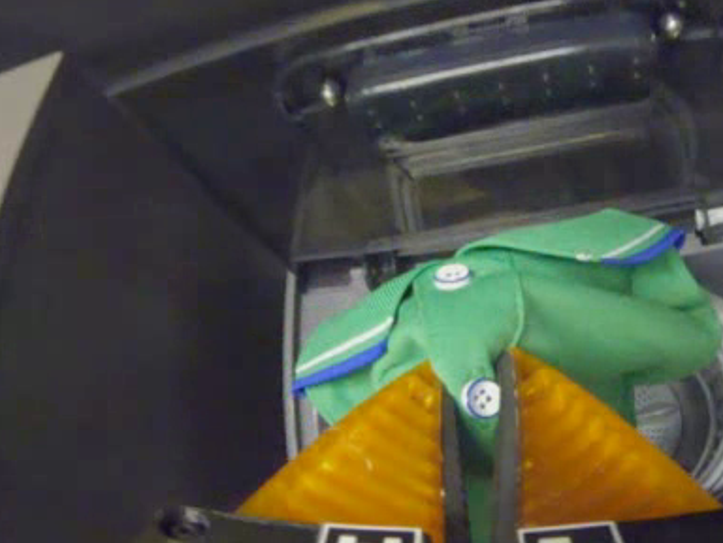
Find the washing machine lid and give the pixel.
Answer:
(507,78)

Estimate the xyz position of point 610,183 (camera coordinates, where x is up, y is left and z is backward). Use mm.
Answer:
(54, -143, -325)

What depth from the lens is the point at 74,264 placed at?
0.298 meters

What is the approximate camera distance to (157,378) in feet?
1.108

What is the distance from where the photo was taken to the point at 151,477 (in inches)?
12.43

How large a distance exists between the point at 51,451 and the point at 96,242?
0.134 m

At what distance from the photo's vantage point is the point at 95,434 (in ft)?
0.950

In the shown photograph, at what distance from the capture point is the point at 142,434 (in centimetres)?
31.8

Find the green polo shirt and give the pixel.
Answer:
[545,310]

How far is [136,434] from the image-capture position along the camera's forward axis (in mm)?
315

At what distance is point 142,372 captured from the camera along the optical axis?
12.97 inches

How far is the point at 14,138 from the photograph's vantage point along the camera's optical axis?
26.9 centimetres

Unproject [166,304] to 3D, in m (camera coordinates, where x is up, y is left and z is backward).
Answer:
(-0.028, 0.117, -0.354)
